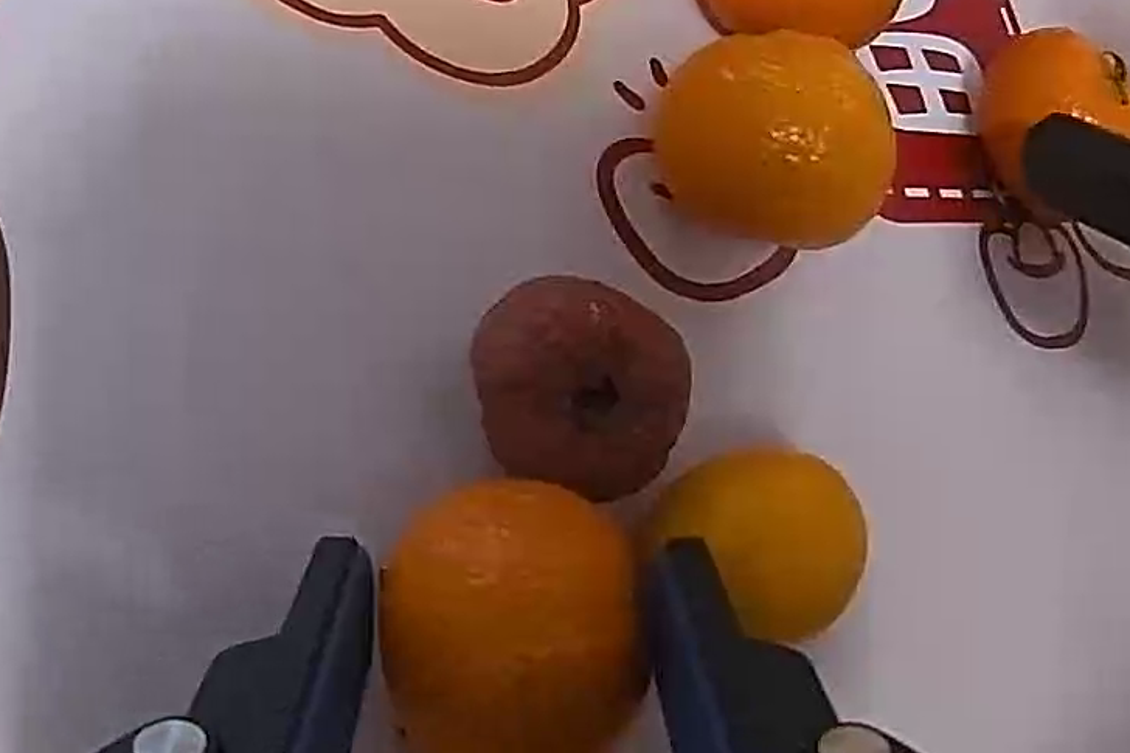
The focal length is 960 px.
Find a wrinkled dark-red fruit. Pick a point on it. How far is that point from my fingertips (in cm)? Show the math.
Where the fingertips would meet: at (493, 576), depth ≈ 13.1 cm
Wrinkled dark-red fruit: at (581, 387), depth ≈ 12.6 cm
Forward = object depth - fingertip depth = 12.6 - 13.1 = -0.5 cm
Right of the fingertips ≈ 1.2 cm
Down from the fingertips ≈ -2.7 cm
Distance = √(forward² + right² + down²) = √((-0.5)² + 1.2² + (-2.7)²) = 3.0 cm
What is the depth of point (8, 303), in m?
0.128
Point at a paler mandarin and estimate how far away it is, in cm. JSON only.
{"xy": [775, 542], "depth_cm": 12.6}
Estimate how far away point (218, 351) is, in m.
0.136
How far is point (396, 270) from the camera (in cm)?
14.8
